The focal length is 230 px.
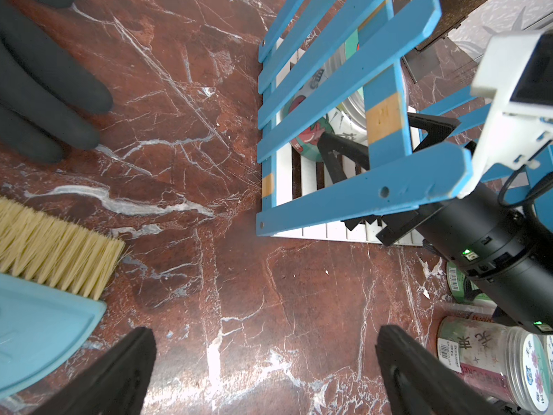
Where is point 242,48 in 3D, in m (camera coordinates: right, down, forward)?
(-0.039, -0.168, 0.261)

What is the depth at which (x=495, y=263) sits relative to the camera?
0.175m

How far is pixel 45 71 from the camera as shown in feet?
0.488

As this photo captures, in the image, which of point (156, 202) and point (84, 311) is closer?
point (84, 311)

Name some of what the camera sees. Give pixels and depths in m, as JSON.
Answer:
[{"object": "shelf", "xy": [347, 72], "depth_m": 0.144}, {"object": "blue brush", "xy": [24, 233], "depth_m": 0.135}]

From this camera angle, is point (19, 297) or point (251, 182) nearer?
point (19, 297)

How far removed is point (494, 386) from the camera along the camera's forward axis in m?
0.293

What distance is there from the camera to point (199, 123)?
8.56 inches

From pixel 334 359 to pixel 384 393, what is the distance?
0.087 meters

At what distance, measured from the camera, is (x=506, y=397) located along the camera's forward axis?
28.8 centimetres

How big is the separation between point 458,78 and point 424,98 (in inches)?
8.18

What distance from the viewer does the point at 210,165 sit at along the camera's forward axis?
0.707 ft

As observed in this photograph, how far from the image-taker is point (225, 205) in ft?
0.709

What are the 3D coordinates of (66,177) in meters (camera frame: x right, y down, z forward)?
(-0.150, -0.020, 0.158)

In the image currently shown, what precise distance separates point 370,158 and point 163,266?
0.541 feet

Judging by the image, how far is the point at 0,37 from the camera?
0.136m

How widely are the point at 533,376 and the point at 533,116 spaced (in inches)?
12.34

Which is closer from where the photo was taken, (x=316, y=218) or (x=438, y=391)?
(x=438, y=391)
